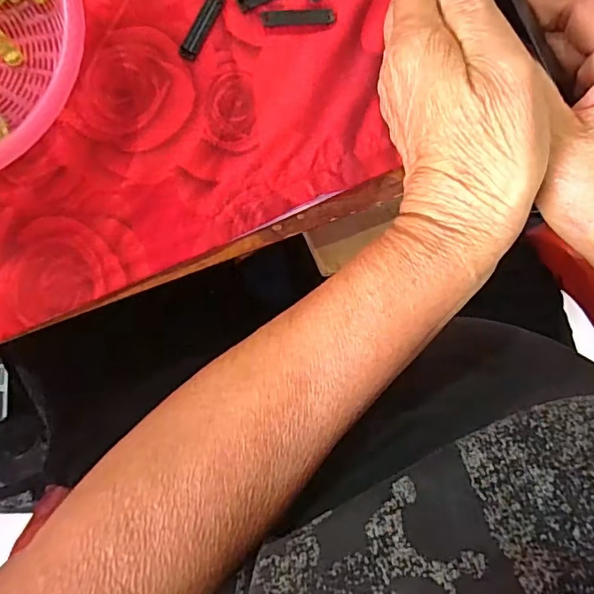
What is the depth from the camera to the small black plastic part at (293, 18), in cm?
31.8
